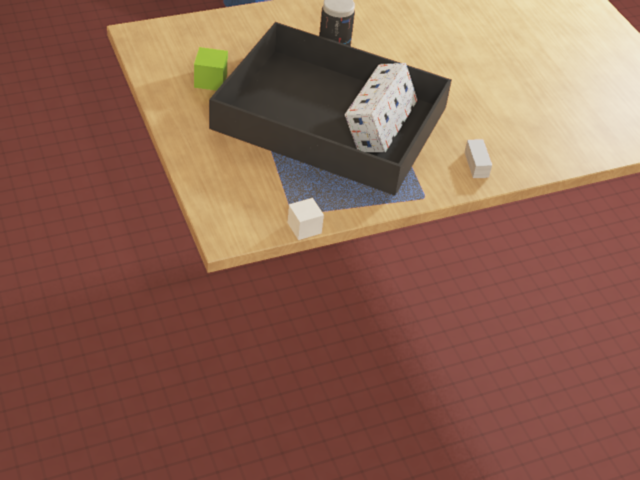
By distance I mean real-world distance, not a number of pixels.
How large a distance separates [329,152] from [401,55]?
42.7 cm

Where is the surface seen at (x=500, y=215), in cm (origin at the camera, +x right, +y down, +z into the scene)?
(55.4, -7.5, 327.9)

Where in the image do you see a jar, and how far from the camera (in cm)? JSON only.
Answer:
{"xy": [337, 20], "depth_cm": 222.6}

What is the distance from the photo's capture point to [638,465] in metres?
2.693

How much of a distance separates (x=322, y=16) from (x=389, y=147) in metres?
0.336

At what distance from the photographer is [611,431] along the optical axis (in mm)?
2758

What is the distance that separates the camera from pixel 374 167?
201.1 cm

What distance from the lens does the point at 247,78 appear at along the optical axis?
2215 mm

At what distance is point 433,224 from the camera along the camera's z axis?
3.229 meters

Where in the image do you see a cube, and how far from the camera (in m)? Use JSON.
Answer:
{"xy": [305, 219], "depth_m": 1.908}

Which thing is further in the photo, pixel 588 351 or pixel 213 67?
pixel 588 351

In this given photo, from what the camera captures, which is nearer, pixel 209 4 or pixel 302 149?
pixel 302 149

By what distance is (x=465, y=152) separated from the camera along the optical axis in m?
2.133

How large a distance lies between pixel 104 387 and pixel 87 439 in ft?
0.518

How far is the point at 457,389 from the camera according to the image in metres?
2.811

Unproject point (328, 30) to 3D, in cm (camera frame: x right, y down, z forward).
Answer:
(1.8, -44.1, 224.9)

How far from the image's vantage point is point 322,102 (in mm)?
2208

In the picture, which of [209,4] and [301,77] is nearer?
[301,77]

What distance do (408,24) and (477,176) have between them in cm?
51.5
